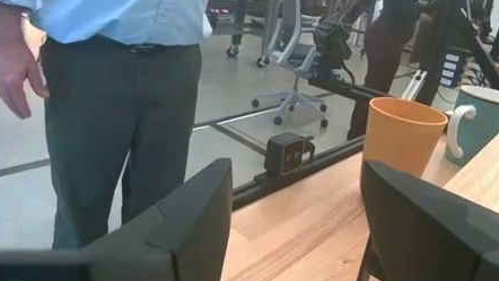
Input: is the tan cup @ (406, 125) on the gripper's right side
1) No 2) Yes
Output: 2) Yes
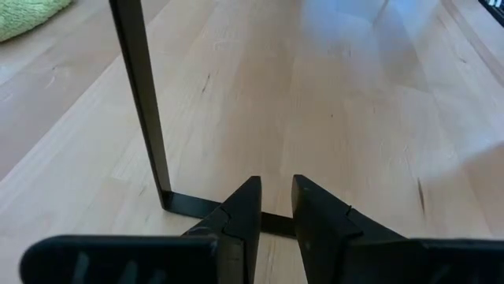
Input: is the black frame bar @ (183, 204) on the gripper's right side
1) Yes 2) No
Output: 2) No
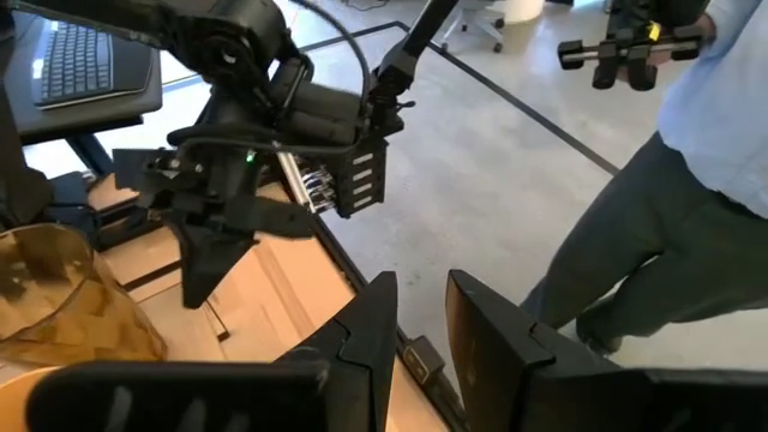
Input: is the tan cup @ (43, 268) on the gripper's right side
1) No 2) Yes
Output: 1) No
